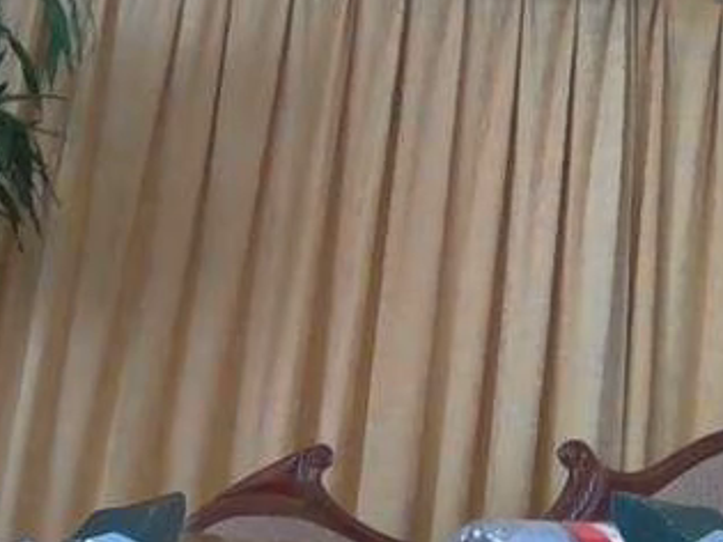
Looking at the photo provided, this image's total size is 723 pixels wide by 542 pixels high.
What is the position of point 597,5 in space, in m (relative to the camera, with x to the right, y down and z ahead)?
(0.695, -0.780, 2.684)

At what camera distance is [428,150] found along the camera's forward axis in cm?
260.6

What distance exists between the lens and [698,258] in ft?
8.527

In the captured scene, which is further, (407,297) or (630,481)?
(407,297)

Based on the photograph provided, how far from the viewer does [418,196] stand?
2.578 meters

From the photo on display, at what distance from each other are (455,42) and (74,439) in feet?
5.132

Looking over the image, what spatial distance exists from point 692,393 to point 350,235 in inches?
41.78

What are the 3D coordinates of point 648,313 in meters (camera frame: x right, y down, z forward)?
(0.800, 0.119, 2.523)

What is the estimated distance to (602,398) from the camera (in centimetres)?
242.7

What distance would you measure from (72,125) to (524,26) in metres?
1.348

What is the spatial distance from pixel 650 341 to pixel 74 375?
1598 mm

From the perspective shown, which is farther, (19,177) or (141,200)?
(141,200)

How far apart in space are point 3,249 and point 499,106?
147.0cm

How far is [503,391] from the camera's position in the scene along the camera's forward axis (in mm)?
2451

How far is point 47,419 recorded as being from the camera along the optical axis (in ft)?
8.047

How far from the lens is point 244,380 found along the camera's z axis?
2501 mm

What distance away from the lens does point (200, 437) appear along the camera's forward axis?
2452 millimetres

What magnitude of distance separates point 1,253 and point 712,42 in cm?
215.8

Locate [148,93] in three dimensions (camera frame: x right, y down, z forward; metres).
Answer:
(-0.618, -0.515, 2.628)

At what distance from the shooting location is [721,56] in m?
2.701

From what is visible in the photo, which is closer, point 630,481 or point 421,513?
point 630,481
